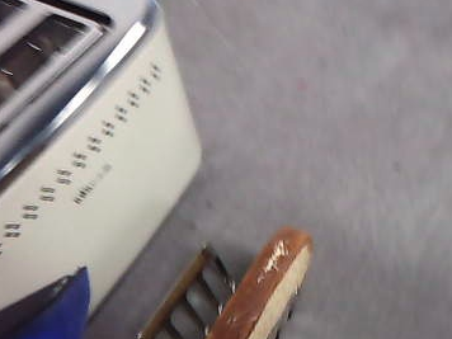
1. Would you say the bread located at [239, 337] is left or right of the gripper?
Left
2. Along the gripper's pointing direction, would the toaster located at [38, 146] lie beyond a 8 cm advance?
Yes
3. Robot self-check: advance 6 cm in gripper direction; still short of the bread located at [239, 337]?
Yes
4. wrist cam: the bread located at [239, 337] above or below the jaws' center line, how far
9.9 cm down
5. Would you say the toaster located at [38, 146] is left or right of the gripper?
Left
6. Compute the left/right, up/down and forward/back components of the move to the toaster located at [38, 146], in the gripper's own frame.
13.3 cm left / 2.6 cm down / 18.1 cm forward
